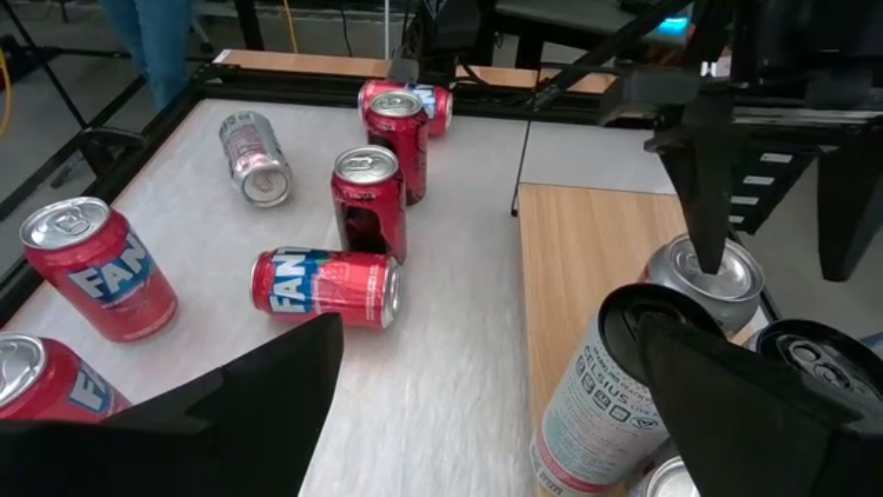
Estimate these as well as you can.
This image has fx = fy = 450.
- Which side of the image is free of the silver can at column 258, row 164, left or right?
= right
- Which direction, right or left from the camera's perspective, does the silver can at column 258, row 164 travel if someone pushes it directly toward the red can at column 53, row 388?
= left
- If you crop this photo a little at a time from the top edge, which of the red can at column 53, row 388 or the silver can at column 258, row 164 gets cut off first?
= the silver can
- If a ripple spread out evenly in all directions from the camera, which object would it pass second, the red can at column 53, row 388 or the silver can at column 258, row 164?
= the silver can
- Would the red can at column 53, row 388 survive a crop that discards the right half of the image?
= yes
